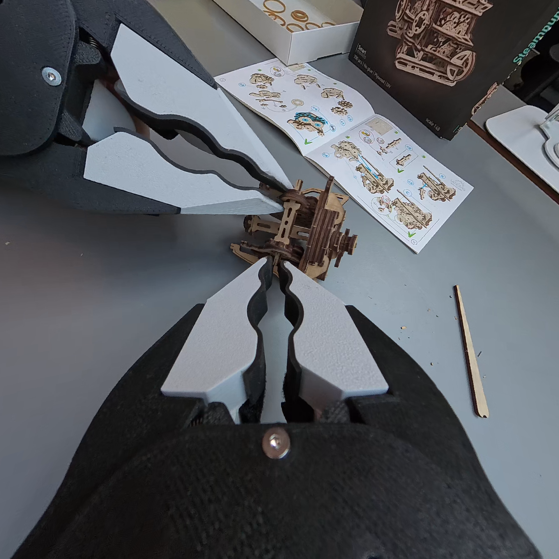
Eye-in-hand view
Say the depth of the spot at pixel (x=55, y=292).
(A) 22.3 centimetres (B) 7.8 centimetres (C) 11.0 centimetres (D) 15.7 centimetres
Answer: D
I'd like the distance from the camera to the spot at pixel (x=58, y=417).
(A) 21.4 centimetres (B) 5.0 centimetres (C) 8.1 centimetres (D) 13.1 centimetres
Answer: D
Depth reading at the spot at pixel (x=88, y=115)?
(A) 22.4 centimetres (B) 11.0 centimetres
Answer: B
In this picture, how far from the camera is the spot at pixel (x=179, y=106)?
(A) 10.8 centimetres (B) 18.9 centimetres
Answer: A
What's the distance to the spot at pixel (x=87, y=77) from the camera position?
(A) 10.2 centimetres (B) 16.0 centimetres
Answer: A
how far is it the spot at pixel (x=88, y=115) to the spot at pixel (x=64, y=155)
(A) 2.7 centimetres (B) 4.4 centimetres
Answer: A
